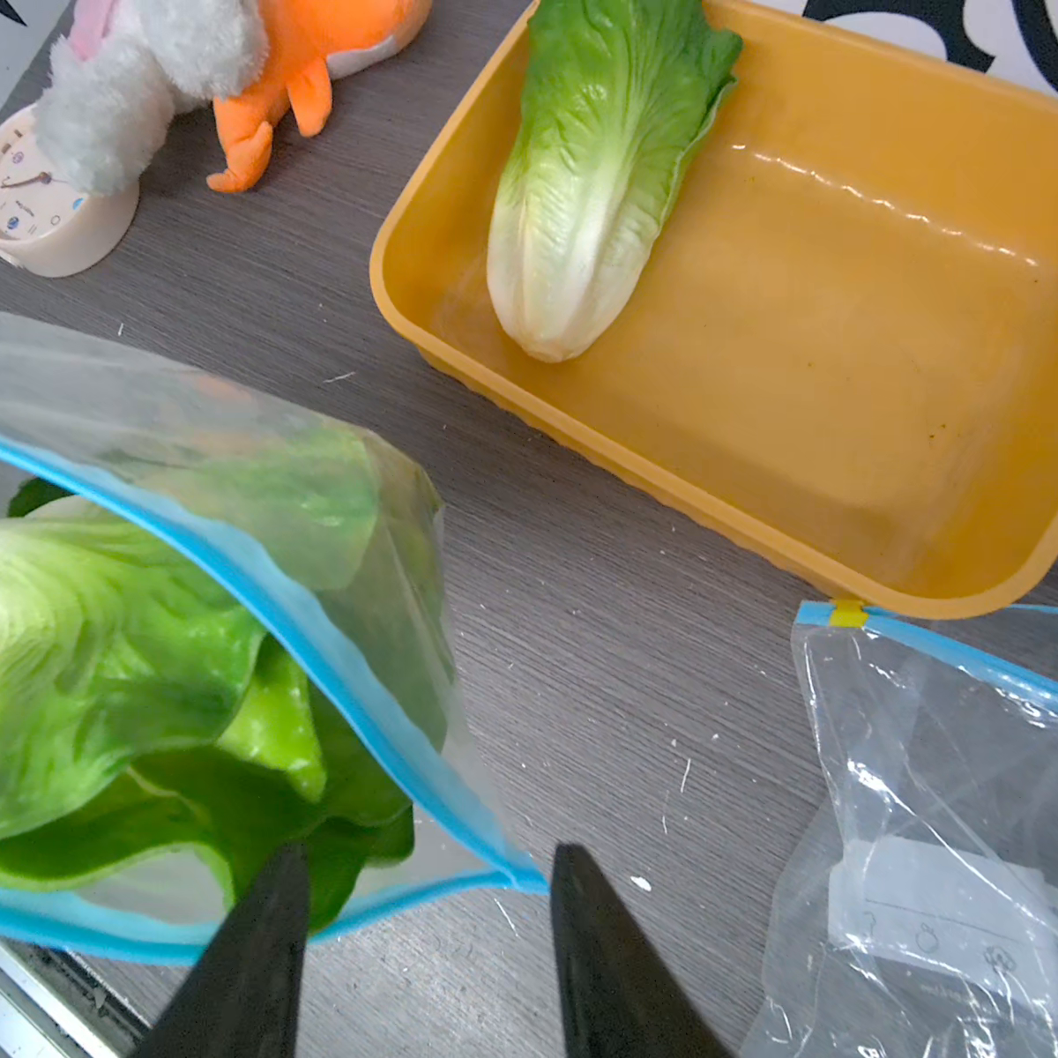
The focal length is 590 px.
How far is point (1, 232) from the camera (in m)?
0.46
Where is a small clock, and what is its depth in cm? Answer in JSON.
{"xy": [49, 226], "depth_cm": 44.6}
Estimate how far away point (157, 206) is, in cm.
46.3
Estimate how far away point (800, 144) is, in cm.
35.0
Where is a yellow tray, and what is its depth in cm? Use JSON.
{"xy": [878, 358], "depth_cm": 32.7}
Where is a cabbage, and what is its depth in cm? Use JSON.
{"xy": [626, 85], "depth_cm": 28.2}
